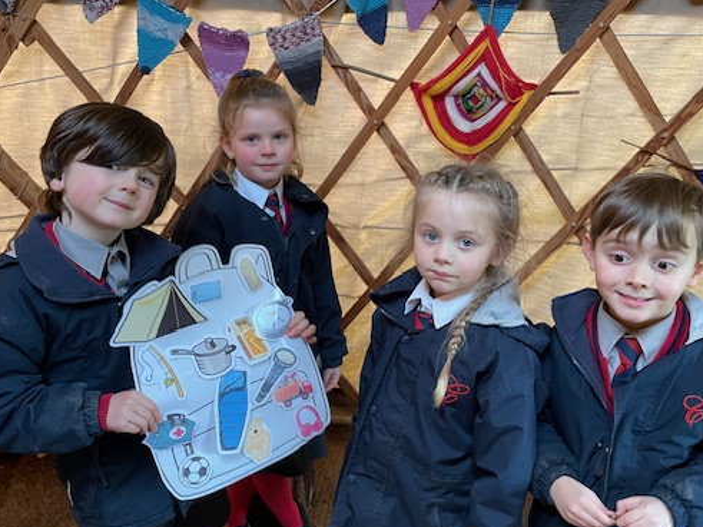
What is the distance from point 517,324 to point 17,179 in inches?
49.6

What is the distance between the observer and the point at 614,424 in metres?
0.78

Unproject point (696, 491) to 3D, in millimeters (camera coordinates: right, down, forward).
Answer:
(409, 271, 764)

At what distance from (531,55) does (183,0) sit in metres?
0.77

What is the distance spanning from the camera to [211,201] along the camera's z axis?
3.89 ft

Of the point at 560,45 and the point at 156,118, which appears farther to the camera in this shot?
the point at 156,118

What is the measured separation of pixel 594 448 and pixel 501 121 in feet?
2.79

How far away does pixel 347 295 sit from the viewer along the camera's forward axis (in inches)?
71.1

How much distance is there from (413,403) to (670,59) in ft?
3.23

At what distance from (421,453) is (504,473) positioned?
0.39 feet

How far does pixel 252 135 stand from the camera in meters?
1.15

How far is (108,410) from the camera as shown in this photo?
804 mm

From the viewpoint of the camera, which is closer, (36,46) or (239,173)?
(239,173)

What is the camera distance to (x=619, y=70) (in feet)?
4.50

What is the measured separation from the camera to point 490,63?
1376mm

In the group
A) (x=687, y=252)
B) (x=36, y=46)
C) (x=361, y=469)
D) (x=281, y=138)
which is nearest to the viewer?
(x=687, y=252)

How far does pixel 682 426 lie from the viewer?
2.55 feet

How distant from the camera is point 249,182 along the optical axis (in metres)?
1.18

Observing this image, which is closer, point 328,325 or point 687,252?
point 687,252

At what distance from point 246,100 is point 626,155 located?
0.87 meters

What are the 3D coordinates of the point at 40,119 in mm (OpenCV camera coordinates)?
(-764, -353, 1567)

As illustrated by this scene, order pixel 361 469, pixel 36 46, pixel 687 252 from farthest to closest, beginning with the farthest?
pixel 36 46 → pixel 361 469 → pixel 687 252

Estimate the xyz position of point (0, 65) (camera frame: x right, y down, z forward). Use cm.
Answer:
(-79, -44, 143)
